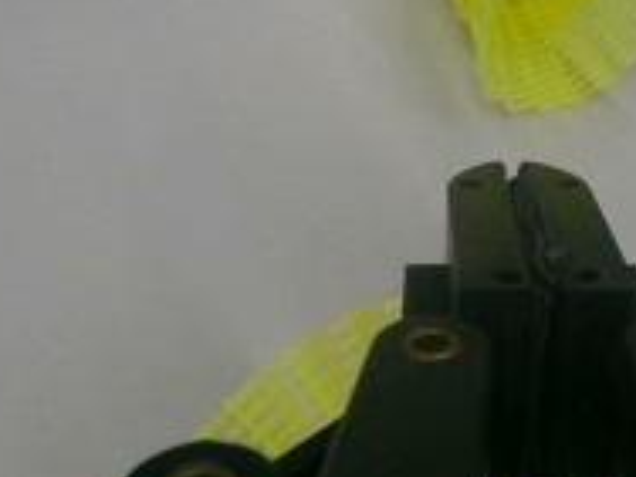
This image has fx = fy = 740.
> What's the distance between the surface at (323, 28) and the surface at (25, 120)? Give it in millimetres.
82
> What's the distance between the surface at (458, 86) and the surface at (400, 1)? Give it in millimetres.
36
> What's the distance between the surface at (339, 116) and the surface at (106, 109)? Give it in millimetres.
59
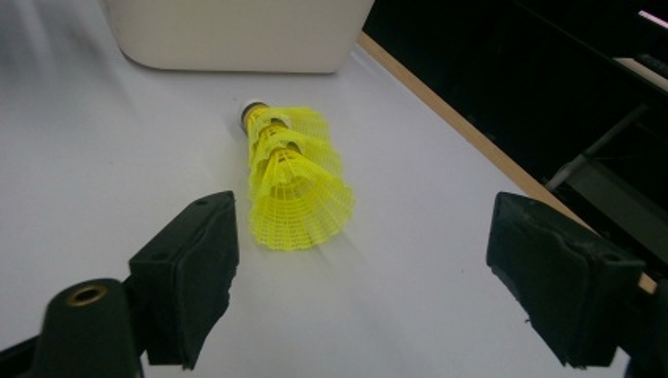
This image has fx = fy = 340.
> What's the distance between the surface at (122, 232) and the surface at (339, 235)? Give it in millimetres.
136
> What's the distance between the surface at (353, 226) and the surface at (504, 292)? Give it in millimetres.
132
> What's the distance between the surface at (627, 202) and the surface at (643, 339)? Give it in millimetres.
1712
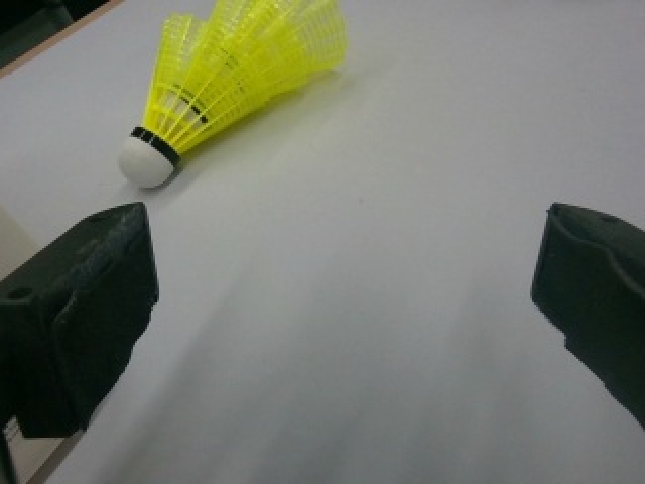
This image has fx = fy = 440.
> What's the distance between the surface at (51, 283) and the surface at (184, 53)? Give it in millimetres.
180
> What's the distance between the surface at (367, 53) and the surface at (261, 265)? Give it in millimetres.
176
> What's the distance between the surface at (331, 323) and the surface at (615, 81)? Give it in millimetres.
186
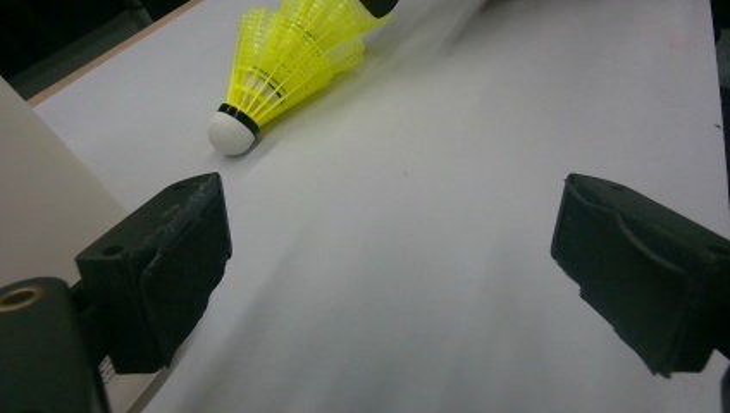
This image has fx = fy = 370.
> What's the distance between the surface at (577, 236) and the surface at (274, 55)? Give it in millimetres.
192
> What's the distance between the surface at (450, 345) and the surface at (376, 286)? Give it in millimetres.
36
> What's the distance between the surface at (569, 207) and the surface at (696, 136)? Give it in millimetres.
134
